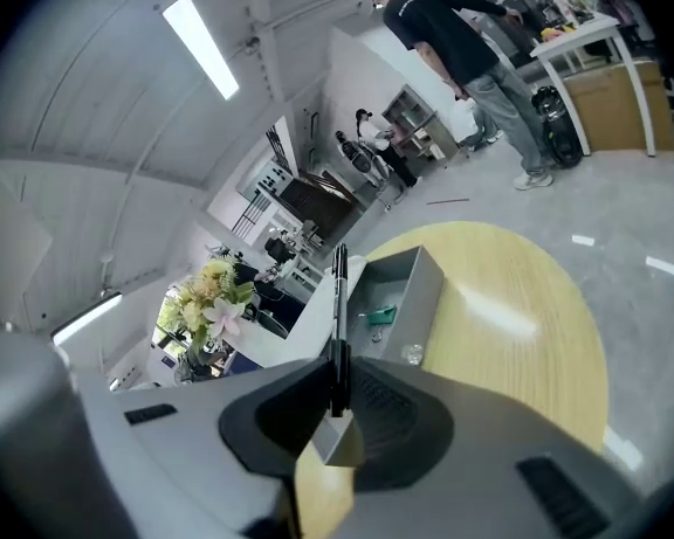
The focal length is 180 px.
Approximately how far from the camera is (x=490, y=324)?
126mm

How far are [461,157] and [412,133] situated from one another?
1014 millimetres

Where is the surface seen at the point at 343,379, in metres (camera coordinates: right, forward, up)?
(0.004, 0.101, -0.070)

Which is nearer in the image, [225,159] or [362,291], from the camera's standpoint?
[362,291]

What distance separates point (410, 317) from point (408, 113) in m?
3.29

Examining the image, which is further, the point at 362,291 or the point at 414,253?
the point at 362,291

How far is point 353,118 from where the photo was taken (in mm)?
3121

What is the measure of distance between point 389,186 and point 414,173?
1.893 feet

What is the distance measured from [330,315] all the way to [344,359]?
141mm

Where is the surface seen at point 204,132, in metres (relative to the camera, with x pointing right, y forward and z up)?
(-1.804, 1.689, 1.855)

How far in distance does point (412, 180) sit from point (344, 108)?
2212 mm

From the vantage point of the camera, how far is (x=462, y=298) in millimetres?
170

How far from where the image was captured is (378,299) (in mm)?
284

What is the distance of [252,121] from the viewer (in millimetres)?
2327

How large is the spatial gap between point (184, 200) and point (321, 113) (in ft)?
12.27

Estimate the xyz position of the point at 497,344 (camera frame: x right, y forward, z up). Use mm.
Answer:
(137, 111, -64)

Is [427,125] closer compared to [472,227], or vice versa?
[472,227]

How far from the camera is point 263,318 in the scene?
181.9 centimetres

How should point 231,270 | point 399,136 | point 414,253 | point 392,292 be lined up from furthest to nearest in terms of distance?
1. point 399,136
2. point 231,270
3. point 392,292
4. point 414,253

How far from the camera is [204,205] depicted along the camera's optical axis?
8.472 feet

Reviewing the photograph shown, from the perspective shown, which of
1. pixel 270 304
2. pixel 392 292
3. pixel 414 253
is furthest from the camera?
pixel 270 304

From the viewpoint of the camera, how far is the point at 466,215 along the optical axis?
1268mm

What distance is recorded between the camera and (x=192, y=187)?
2064 mm
